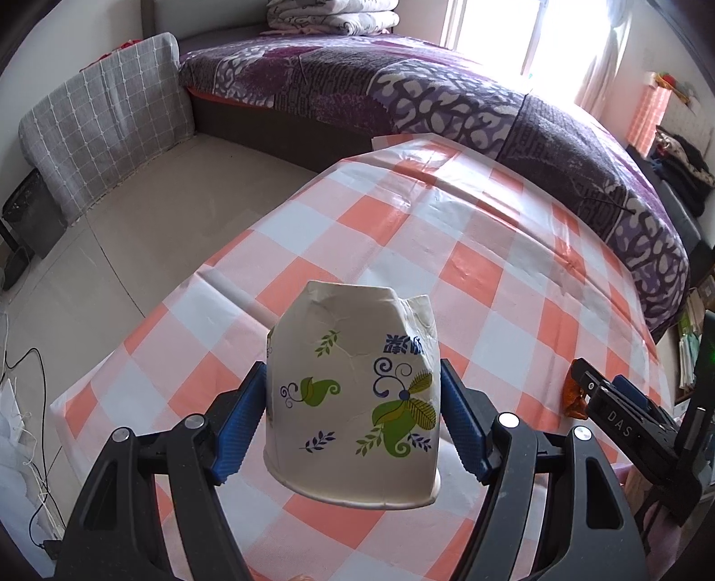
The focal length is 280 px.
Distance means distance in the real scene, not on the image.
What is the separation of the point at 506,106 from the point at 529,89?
2.041 feet

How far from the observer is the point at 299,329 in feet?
0.308

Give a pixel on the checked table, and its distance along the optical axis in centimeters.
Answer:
(448, 232), 27.2 centimeters

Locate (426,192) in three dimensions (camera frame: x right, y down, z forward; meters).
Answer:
(0.080, -0.114, 0.303)

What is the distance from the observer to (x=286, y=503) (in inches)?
5.26

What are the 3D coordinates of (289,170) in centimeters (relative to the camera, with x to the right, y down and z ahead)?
(-20.2, -35.8, 75.6)

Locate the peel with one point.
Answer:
(574,396)

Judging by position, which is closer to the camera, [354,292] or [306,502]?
[354,292]

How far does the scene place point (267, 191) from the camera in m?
0.697

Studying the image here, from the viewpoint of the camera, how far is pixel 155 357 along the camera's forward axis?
17.3 cm

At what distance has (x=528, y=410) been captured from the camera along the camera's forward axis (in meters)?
0.180

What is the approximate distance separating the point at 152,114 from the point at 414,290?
114.1 centimetres

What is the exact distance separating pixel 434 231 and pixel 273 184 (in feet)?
1.958

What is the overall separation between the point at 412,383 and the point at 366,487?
0.123ft

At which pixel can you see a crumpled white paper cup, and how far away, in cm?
[353, 394], 8.3 cm

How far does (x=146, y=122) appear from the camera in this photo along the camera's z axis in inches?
26.24

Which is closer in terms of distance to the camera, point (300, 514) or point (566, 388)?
point (300, 514)

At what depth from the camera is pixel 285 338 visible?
96 mm

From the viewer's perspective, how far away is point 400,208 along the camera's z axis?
285 mm

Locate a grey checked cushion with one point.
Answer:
(110,110)

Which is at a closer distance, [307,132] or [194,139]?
[307,132]
